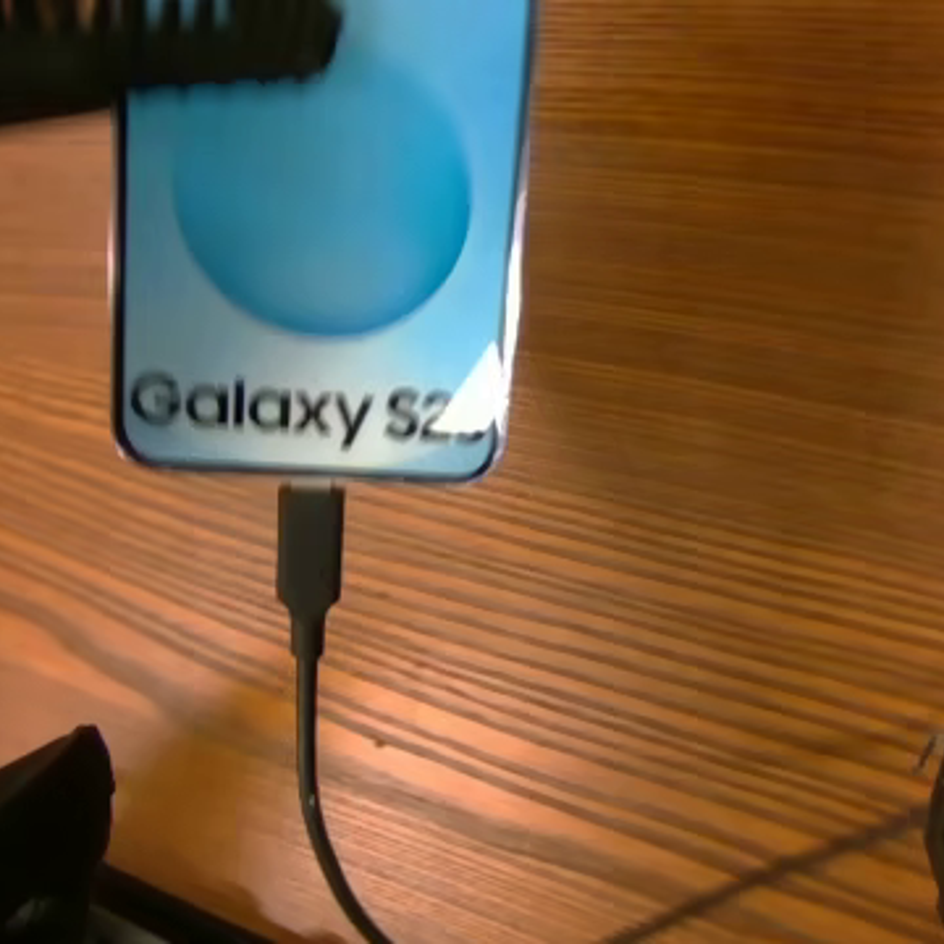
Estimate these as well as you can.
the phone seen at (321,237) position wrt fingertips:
left: 0.035 m; up: 0.047 m; forward: 0.078 m
